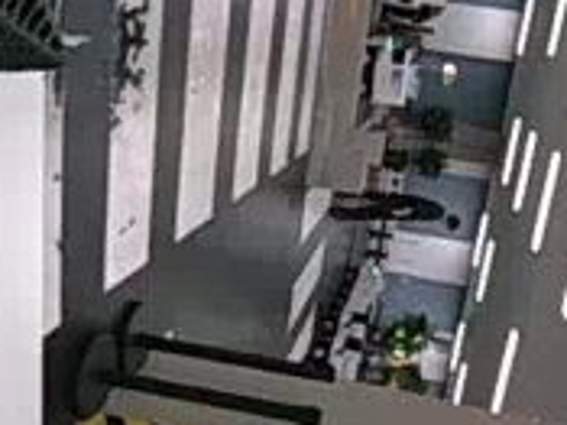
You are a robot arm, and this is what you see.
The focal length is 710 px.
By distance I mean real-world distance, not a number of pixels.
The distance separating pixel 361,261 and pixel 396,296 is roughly 162 cm.
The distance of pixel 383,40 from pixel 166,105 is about 656 cm.
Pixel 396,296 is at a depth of 1548 cm.
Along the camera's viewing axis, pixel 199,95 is 338 cm out.
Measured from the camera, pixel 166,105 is 301 cm away.
